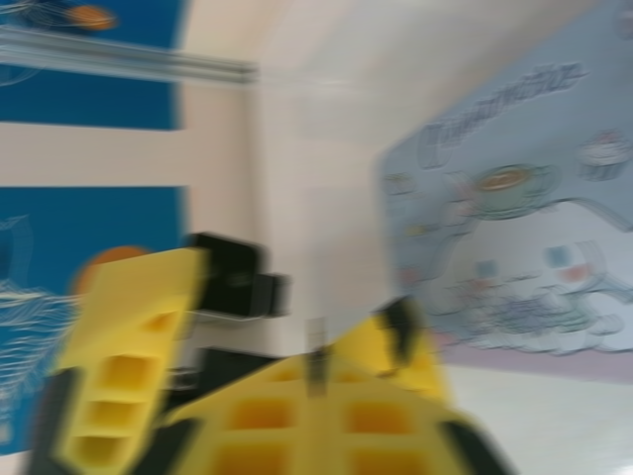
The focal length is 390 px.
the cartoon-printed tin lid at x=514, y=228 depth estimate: 6.5in
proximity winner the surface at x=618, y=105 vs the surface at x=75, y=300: the surface at x=618, y=105
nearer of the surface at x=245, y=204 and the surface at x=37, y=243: the surface at x=37, y=243
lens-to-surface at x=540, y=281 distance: 6.1in
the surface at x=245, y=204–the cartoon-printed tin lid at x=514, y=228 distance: 25.6in
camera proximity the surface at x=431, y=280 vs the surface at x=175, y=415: the surface at x=175, y=415
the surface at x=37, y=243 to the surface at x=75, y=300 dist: 4.3in
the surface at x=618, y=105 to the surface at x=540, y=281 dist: 2.7in
